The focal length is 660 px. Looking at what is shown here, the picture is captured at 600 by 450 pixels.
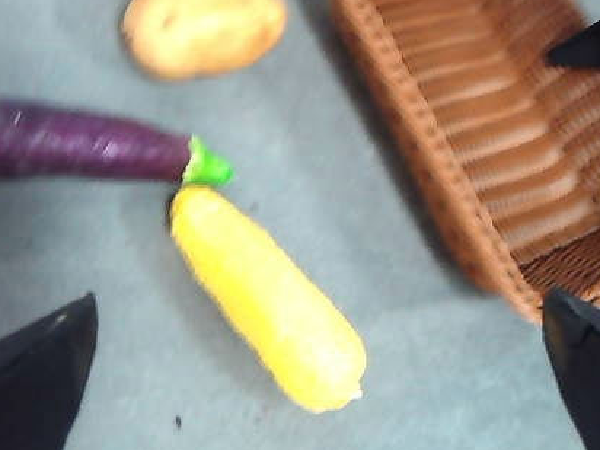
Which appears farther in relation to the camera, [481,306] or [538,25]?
[538,25]

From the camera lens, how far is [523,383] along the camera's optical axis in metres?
0.409

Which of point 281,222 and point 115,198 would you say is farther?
point 281,222

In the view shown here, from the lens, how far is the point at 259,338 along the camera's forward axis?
32.2cm

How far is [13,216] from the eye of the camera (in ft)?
1.080

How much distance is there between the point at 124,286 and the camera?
33.7 centimetres

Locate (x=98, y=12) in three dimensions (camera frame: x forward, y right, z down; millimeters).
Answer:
(392, -120, -127)

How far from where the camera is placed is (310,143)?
16.41 inches

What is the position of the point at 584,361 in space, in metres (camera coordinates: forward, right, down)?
(0.114, 0.049, 0.023)

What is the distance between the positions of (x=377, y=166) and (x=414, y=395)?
0.145 m

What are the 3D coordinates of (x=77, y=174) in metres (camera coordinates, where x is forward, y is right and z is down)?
(0.331, -0.110, -0.025)

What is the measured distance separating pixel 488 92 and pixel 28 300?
348 millimetres

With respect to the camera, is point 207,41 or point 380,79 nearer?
point 207,41

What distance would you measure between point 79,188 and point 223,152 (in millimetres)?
84

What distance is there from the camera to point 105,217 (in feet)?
1.139

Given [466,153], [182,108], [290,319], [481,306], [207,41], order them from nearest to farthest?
[290,319] → [207,41] → [182,108] → [481,306] → [466,153]

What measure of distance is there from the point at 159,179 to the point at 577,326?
0.271 metres

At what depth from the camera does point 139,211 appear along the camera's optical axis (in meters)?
0.355

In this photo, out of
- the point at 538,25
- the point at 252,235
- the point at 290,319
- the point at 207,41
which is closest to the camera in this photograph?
the point at 290,319

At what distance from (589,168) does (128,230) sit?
0.322 m

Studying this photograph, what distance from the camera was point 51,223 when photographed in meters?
0.335

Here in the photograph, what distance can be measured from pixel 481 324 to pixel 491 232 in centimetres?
8.6

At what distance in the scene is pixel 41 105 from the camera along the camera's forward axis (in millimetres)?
322
